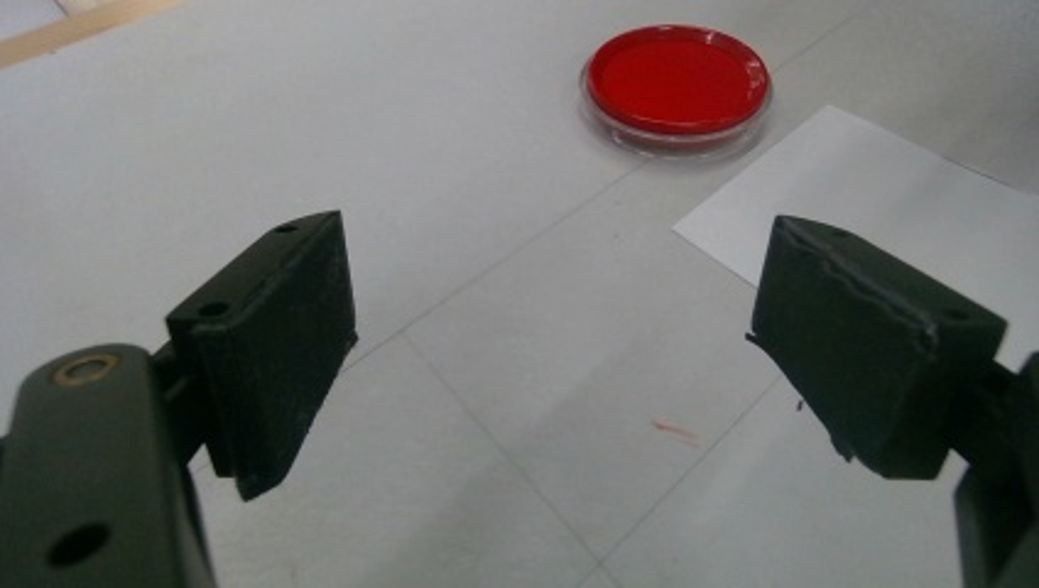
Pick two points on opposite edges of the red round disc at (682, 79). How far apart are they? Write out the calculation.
True size ~ 7.5 cm
Endpoints: (586, 79), (768, 79)
Apparent size = 768 - 586 = 182 px
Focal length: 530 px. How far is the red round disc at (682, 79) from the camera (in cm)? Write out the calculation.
Distance from the camera = focal length * true size / apparent size = 530 * 7.5 / 182 = 21.8 cm
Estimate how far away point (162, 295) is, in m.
0.19
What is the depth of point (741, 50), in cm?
23.2
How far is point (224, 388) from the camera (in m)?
0.07
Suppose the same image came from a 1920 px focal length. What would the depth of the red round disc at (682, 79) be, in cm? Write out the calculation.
Distance from the camera = focal length * true size / apparent size = 1920 * 7.5 / 182 = 79.1 cm
